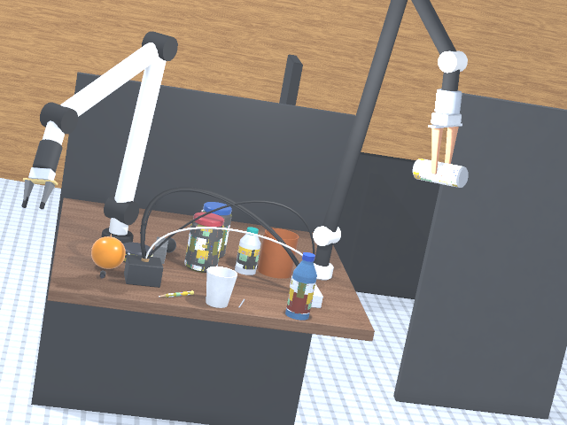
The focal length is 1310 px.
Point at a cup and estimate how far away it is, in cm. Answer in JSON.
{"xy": [220, 286], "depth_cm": 310.4}
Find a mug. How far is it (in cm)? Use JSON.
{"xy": [277, 255], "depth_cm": 340.0}
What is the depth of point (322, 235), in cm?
344.0
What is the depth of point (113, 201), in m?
3.399
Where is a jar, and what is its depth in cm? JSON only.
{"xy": [204, 243], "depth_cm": 332.4}
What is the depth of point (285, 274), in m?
3.425
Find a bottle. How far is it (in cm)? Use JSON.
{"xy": [302, 289], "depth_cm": 312.6}
